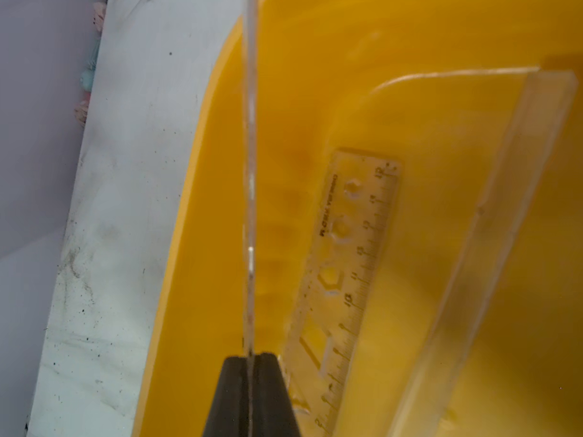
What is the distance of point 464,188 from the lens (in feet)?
0.378

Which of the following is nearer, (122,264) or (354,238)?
(354,238)

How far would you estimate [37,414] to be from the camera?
14.81 inches

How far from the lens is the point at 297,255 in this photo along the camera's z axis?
152 millimetres

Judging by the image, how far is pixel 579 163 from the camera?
0.099 metres

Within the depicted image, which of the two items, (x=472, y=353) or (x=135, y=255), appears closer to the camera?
(x=472, y=353)

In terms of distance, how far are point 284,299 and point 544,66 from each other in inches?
4.72

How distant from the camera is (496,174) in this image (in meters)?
0.110

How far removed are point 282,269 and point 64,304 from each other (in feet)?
1.100

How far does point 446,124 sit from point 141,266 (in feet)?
0.749

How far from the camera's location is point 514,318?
0.356ft

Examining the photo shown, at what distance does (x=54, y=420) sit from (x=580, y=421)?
1.466 feet

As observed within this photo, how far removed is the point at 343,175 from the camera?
141 millimetres

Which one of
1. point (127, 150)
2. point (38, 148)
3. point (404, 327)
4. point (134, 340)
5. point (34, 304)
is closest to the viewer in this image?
point (404, 327)

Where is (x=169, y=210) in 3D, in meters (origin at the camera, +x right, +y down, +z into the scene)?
(-0.092, -0.006, 0.230)

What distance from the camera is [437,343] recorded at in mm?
120

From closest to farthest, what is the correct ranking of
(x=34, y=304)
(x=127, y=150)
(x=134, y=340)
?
(x=134, y=340), (x=127, y=150), (x=34, y=304)

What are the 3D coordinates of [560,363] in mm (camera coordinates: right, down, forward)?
(72, 36, 103)

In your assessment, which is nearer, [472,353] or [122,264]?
[472,353]

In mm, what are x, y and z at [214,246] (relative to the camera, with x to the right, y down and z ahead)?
(-33, 10, 130)

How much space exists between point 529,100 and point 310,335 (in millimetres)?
112

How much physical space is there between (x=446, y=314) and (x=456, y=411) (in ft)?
0.092

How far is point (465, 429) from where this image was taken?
0.116 meters
